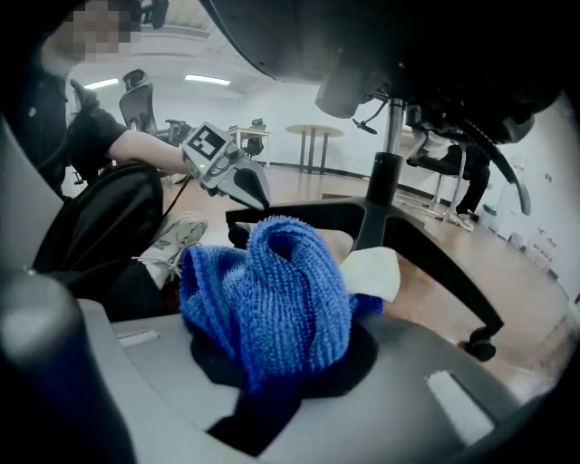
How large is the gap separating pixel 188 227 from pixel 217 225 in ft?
0.610

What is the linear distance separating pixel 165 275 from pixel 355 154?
9.376 feet

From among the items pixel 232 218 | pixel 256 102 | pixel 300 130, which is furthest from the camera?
pixel 256 102

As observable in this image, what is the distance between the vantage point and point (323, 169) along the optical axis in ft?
8.109

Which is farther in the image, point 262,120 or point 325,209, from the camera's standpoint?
point 262,120

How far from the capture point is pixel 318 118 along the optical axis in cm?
225.2

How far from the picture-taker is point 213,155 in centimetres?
20.0

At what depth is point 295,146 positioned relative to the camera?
2.673 m

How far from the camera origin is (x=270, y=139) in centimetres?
287.3

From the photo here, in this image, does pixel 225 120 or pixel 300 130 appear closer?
pixel 300 130

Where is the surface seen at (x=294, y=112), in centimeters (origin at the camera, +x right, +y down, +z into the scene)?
(11.6, -246.0, 242.1)

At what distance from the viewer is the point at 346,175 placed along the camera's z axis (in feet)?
7.795

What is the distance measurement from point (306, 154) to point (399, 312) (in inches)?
110.51

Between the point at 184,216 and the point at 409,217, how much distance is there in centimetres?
47.2

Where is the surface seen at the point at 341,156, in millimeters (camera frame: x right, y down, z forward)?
(999, -1352, 2332)

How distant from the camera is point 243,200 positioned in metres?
0.255

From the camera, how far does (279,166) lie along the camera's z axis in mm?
2873

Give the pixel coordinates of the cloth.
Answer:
[272,299]

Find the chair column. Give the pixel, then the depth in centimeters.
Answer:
[381, 195], 20.2 centimeters
